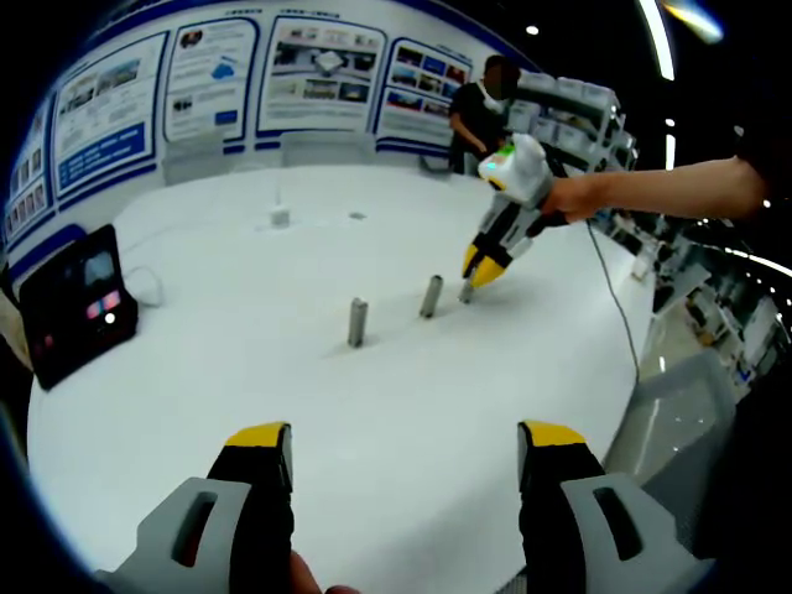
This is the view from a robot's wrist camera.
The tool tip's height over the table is 9.1 cm.
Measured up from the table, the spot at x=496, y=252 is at 8.8 cm.
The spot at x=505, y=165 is 19.4 cm above the table.
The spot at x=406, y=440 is 0.0 cm above the table.
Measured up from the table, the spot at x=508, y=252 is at 9.7 cm.
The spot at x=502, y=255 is 8.9 cm above the table.
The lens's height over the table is 20.7 cm.
